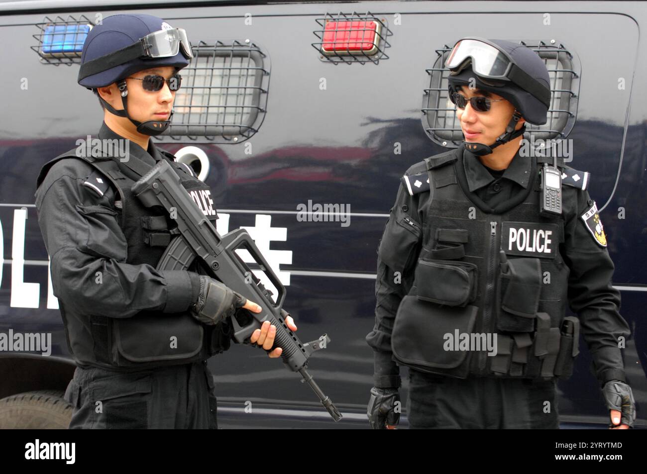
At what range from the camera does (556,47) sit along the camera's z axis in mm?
2584

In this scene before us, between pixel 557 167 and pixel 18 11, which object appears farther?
pixel 18 11

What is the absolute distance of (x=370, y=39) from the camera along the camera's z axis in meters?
2.70

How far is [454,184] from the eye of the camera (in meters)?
2.17

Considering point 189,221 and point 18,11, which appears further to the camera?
point 18,11

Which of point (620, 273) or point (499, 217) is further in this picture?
point (620, 273)

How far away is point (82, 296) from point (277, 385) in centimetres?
116

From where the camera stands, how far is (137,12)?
294 cm

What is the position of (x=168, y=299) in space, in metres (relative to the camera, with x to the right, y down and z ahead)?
(-0.44, 0.18, 1.94)

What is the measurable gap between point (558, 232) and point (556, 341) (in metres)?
0.34

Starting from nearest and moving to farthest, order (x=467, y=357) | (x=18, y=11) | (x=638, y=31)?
1. (x=467, y=357)
2. (x=638, y=31)
3. (x=18, y=11)

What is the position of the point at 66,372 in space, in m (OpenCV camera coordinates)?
(-1.14, 0.60, 3.05)

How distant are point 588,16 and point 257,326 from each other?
1682 millimetres

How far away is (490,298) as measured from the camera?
2.11 meters

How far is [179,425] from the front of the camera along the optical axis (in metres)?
2.08

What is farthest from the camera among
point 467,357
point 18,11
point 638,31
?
point 18,11

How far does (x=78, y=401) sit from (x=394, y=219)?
1.12 m

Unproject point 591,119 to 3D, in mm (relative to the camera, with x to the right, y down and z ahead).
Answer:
(1001, -439, 2568)

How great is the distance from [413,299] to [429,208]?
0.29 metres

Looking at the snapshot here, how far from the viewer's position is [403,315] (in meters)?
2.14

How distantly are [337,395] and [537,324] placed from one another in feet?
3.21

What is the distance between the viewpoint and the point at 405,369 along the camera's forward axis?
2740 mm

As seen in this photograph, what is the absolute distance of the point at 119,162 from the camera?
206 cm
